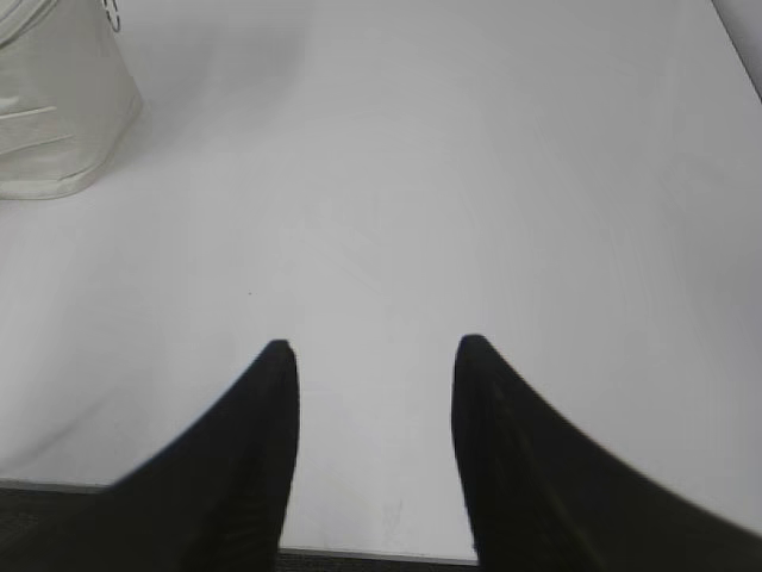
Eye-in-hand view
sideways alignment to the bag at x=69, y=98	left 180 mm
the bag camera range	354 mm
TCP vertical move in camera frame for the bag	up
